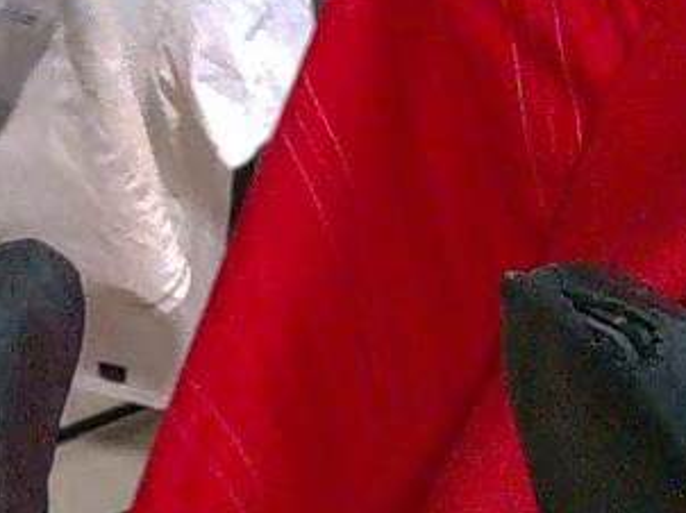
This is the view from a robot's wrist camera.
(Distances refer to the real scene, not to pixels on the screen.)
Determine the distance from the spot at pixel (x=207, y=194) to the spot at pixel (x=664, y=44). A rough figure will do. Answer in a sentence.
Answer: Measured in 3D, the distance from the spot at pixel (x=207, y=194) to the spot at pixel (x=664, y=44) is 0.44 m.
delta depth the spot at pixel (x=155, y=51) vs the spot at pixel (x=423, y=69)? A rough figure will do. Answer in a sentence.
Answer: The distance from the camera to the spot at pixel (x=155, y=51) exceeds that to the spot at pixel (x=423, y=69) by 0.29 m.
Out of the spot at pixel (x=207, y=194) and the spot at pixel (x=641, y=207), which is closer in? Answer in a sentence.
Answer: In the depth comparison of the spot at pixel (x=207, y=194) and the spot at pixel (x=641, y=207), the closer one is the spot at pixel (x=641, y=207).
